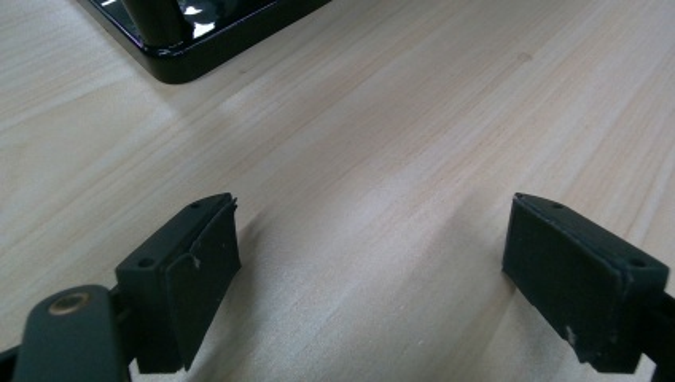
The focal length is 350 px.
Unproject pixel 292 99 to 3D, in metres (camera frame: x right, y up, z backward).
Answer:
(-0.017, 0.035, -0.133)

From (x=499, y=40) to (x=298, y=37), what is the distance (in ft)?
0.290

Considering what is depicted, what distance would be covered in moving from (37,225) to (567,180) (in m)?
0.172

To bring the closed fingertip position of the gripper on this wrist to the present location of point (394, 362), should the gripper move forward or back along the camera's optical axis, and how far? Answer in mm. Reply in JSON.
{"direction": "back", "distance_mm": 23}

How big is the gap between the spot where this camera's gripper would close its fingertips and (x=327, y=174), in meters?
0.019

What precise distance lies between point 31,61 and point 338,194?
14.1 cm

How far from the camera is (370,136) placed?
12.5cm

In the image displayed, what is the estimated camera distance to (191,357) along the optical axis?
68 mm

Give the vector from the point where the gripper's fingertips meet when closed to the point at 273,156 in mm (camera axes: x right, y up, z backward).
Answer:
(-33, 18, -8)

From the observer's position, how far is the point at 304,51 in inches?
5.75

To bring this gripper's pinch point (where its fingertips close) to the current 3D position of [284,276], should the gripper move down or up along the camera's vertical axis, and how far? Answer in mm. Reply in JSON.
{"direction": "down", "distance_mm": 18}

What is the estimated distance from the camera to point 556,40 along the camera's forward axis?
0.151m

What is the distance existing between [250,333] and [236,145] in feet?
0.207

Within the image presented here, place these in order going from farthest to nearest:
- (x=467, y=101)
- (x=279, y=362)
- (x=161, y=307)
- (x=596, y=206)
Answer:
(x=467, y=101) → (x=596, y=206) → (x=279, y=362) → (x=161, y=307)

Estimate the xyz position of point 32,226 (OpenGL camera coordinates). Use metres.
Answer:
(-0.095, -0.011, -0.106)

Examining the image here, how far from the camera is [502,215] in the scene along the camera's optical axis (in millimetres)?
110

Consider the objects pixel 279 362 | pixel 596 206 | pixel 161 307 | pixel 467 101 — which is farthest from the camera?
pixel 467 101

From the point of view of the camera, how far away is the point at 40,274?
99 mm

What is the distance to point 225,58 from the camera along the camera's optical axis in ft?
0.462

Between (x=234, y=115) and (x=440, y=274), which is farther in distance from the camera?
(x=234, y=115)

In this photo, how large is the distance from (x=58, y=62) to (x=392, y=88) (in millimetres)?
138

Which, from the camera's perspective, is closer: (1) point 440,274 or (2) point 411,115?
(1) point 440,274

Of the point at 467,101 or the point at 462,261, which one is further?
the point at 467,101

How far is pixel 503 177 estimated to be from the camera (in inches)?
4.59

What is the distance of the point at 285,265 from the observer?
0.334 ft

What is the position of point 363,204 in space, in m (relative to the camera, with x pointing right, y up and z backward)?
(0.009, -0.005, -0.112)

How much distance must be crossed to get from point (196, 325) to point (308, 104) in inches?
3.48
